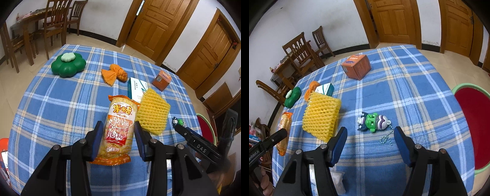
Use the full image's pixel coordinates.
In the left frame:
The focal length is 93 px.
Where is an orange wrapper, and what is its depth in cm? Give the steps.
Location: (114, 74)
Edge pixels: (102, 78), (124, 70)
Size in pixels = √((124 − 102)² + (78 − 70)²) = 23 px
Real size ≈ 5.9 cm
Depth = focal length × real size ÷ size in pixels = 93 × 5.9 ÷ 23 = 23.9 cm
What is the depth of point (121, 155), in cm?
10.0
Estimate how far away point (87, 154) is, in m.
0.063
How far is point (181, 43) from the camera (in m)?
1.117
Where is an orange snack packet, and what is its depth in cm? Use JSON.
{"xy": [119, 130], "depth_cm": 10.8}
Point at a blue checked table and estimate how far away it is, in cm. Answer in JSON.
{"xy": [60, 98], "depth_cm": 16.3}
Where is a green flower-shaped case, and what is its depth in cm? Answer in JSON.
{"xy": [68, 64], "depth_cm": 18.6}
